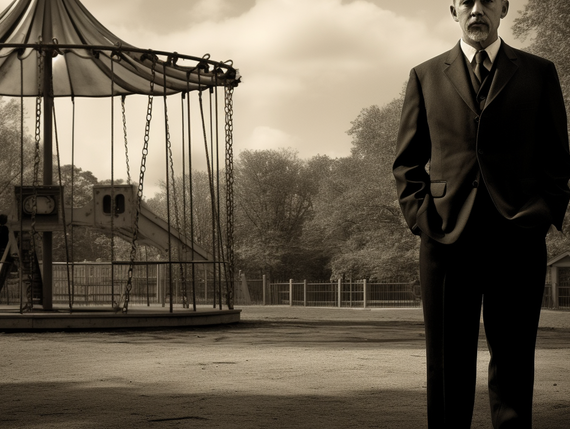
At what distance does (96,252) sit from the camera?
65701 millimetres

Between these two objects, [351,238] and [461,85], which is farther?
[351,238]

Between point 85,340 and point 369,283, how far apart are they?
2510 cm

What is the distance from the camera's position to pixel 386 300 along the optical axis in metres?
35.1

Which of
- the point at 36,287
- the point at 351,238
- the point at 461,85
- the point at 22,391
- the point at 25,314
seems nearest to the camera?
the point at 461,85

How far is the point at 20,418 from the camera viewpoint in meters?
5.13

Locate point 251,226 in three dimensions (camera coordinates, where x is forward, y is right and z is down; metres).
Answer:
(56.79, -2.44, 0.84)

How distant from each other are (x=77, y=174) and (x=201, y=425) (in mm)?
64129

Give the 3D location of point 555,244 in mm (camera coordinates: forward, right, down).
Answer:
(35936, 12311, 1360)

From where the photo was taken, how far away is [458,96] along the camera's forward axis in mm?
3356

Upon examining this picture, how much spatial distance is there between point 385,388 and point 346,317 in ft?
49.1

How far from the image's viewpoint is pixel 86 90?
64.9 feet

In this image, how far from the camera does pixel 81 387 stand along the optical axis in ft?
21.9

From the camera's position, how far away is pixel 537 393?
21.1ft

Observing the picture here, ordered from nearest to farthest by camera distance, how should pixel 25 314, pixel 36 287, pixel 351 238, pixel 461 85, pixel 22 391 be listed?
pixel 461 85
pixel 22 391
pixel 25 314
pixel 36 287
pixel 351 238

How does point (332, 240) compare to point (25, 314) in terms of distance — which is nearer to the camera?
point (25, 314)

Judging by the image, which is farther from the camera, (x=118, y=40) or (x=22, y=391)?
(x=118, y=40)

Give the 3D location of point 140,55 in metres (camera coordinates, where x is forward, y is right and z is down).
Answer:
(15.67, -2.92, -3.21)

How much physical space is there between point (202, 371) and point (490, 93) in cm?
538

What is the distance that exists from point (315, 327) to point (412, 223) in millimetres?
12978

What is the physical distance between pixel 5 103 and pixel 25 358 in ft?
118

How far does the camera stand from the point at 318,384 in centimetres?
691

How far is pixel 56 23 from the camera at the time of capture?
1603cm
